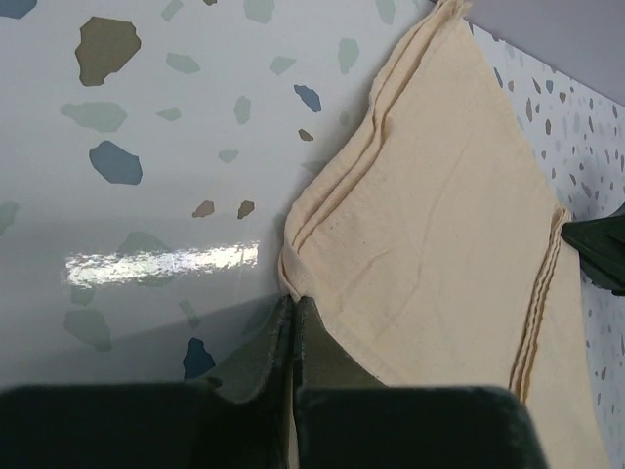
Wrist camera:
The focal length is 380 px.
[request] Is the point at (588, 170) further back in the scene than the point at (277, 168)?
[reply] yes
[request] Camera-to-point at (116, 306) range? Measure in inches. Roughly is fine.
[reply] 5
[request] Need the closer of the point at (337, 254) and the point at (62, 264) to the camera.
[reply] point at (62, 264)
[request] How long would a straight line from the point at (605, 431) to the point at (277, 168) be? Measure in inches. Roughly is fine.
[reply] 18
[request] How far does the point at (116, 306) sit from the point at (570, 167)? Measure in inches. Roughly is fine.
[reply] 16
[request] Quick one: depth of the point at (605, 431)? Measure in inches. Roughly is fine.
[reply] 15
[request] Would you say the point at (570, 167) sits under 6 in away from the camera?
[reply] no
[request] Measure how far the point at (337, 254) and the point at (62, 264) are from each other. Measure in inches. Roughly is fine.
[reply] 4
